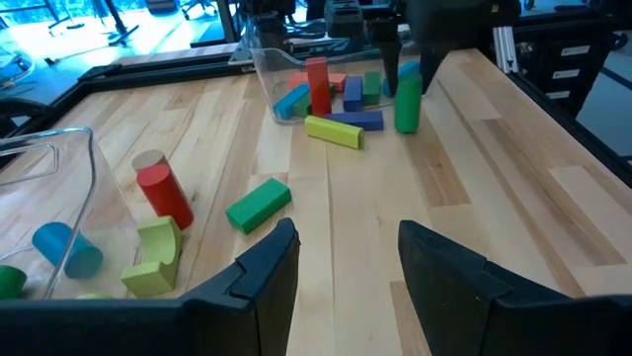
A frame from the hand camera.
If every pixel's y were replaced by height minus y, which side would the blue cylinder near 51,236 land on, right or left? left
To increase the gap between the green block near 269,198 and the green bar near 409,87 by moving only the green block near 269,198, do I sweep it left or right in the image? left
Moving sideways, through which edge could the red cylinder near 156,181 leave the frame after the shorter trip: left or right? left
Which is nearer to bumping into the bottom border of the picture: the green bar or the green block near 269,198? the green block
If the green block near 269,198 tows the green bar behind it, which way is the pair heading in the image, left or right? left
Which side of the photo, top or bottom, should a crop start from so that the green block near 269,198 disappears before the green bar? bottom
